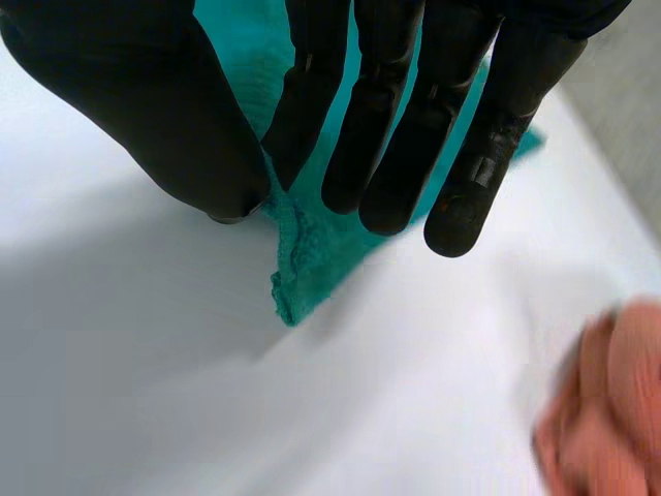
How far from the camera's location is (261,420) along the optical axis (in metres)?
0.154

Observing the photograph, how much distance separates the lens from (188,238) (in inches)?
6.69

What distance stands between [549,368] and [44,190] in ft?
1.013

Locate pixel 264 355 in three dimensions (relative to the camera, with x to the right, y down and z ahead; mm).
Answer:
(-25, 46, 166)

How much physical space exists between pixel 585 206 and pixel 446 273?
1.070 ft

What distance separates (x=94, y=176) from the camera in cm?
16.0

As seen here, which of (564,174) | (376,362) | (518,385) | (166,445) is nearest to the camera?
(166,445)

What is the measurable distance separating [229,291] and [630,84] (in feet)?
1.919

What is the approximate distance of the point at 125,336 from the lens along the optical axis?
144 millimetres

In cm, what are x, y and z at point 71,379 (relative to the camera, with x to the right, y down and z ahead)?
(-8.3, 4.4, 13.2)

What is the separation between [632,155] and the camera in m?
0.527

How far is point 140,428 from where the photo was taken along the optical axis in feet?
0.445

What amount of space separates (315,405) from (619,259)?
465 mm

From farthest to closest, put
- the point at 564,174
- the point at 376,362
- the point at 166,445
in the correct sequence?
the point at 564,174 > the point at 376,362 > the point at 166,445

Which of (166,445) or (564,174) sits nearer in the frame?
(166,445)

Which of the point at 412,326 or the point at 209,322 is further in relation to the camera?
the point at 412,326

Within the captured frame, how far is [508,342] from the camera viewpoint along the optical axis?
264 millimetres

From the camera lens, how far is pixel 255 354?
164 millimetres

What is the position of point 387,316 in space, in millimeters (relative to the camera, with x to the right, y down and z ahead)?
(32, 38, 212)

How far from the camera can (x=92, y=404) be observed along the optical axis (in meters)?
0.132

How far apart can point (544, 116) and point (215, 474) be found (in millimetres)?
561

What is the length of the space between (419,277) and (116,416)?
168 millimetres
